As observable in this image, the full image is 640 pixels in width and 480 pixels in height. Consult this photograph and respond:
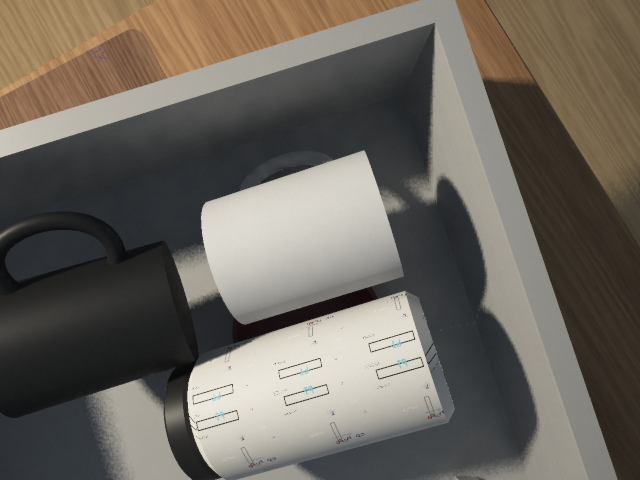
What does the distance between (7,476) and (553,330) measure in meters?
0.376

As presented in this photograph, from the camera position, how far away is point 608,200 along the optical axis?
39.7 cm

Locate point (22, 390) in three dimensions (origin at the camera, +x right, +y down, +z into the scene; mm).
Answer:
(-153, 77, 278)

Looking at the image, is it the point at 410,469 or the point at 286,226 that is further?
the point at 410,469

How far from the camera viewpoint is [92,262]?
0.994 ft

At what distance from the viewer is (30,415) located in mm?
385

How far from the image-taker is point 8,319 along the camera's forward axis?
27.6 centimetres

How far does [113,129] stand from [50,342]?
0.115 metres

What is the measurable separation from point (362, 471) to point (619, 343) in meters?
0.207

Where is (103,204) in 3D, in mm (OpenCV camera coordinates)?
(-157, -26, 393)

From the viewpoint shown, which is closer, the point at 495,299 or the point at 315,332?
the point at 315,332

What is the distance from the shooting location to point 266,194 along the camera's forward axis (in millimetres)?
300

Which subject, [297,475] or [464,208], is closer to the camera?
[464,208]

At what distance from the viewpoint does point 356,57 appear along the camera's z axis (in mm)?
295

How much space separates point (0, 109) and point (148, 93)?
0.629 ft

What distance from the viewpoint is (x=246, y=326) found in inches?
14.63

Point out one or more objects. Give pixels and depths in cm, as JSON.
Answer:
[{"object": "jar", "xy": [307, 391], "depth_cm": 28.0}]

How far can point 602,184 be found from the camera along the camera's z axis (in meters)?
1.242
